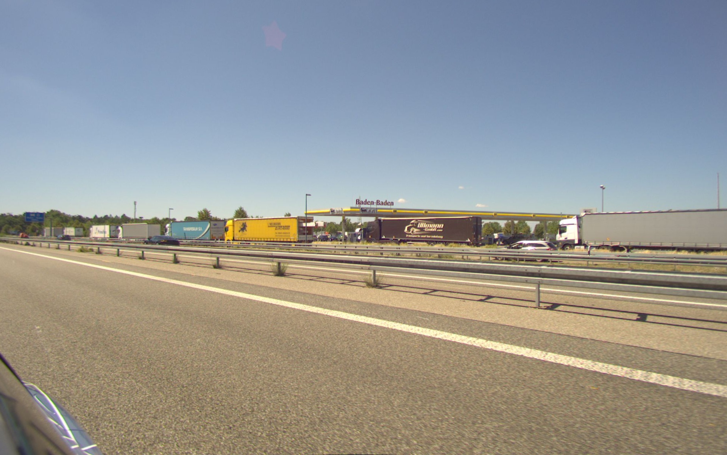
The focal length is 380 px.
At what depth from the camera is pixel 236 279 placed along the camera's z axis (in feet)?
37.4

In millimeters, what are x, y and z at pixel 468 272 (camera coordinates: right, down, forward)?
(2249, 909, 7637)

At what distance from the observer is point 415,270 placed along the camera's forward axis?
27.6 ft

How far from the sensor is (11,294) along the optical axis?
30.2 ft

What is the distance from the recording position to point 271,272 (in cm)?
1346

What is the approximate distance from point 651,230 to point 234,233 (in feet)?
157

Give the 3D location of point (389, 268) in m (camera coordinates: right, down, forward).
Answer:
(0.73, 0.97, 8.91)

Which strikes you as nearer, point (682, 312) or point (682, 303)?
point (682, 312)

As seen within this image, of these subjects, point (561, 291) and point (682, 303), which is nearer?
point (682, 303)

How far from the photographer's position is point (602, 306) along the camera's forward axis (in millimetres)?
7239

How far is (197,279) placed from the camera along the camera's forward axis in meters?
11.5

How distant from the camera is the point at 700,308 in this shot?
698 cm

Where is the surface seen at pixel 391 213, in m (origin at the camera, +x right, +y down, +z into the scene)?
(5.35, -1.95, 59.82)

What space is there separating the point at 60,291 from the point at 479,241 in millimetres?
42088

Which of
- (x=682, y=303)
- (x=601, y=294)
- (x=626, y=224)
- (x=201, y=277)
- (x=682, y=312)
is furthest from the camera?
(x=626, y=224)

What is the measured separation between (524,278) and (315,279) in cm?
640

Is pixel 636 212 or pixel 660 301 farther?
pixel 636 212

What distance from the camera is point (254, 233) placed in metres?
50.1

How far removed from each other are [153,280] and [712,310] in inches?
522

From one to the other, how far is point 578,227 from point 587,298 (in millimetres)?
36103

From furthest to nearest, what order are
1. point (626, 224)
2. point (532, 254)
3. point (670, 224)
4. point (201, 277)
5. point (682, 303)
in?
point (626, 224) > point (670, 224) > point (532, 254) > point (201, 277) > point (682, 303)

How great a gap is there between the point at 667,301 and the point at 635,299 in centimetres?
78

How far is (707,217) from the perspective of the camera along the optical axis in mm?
31402
